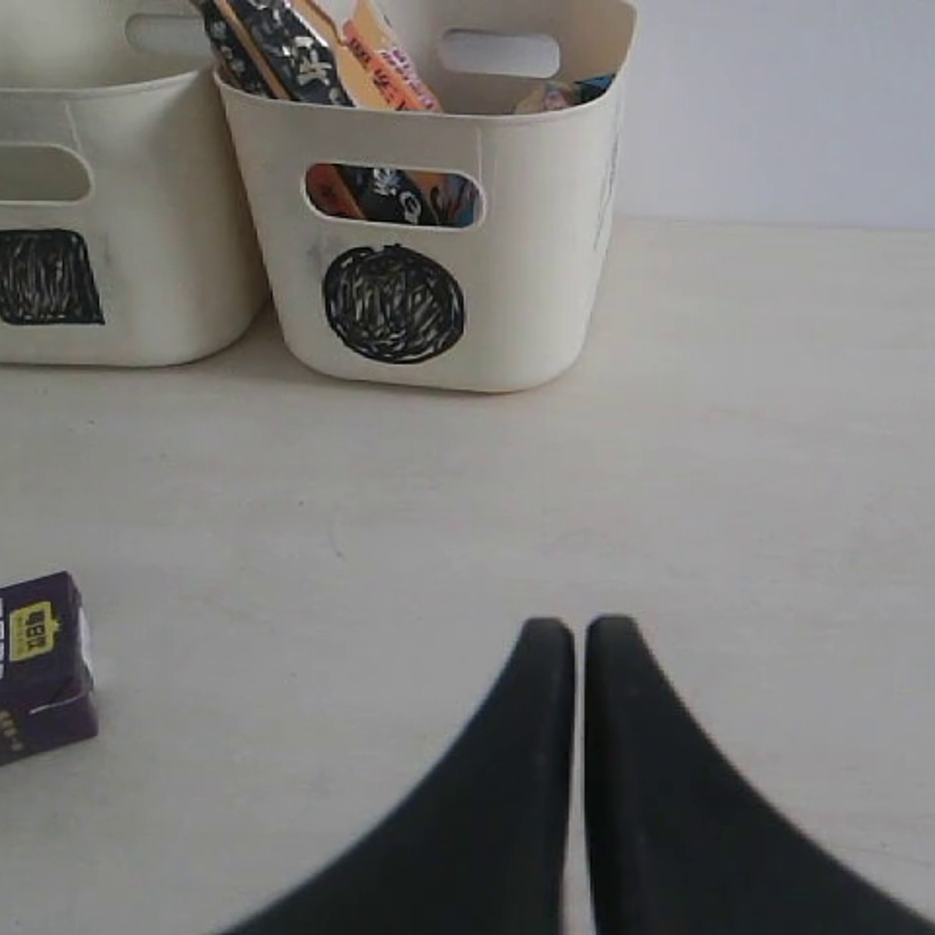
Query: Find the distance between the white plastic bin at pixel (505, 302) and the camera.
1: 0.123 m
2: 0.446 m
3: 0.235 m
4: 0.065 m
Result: 2
